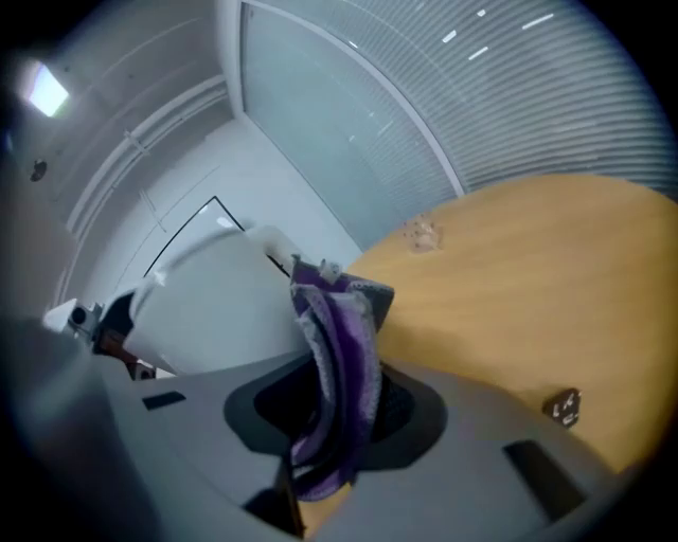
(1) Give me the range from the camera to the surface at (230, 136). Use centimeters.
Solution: It's 122.5 centimeters away.
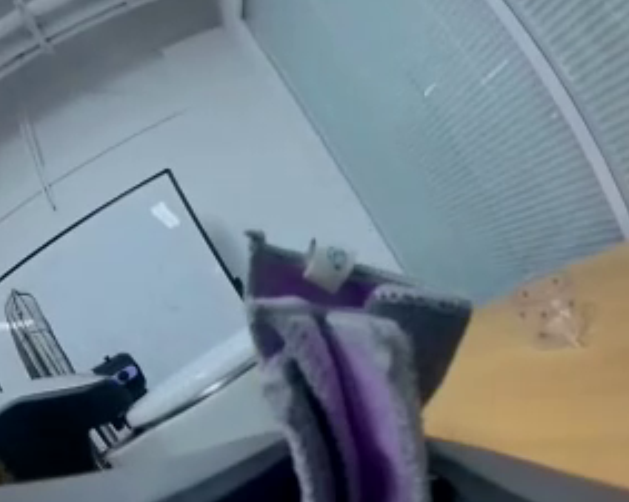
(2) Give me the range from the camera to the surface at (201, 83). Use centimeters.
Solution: It's 182.6 centimeters away.
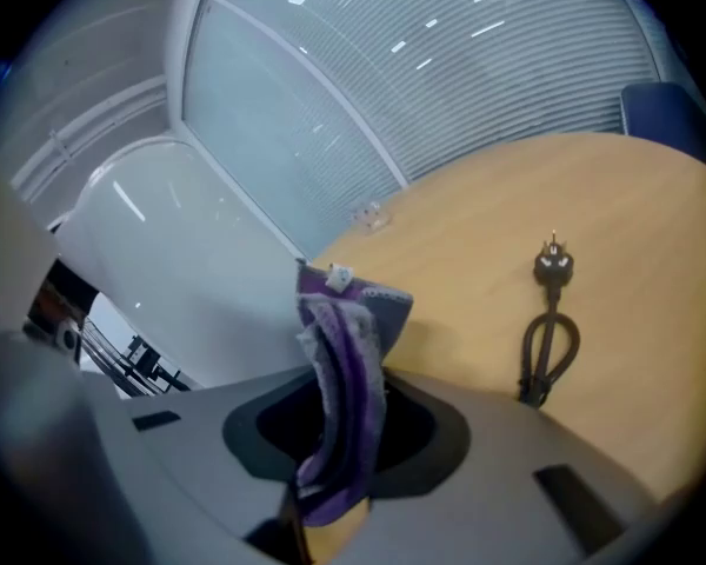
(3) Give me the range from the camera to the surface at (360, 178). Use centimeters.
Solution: It's 74.9 centimeters away.
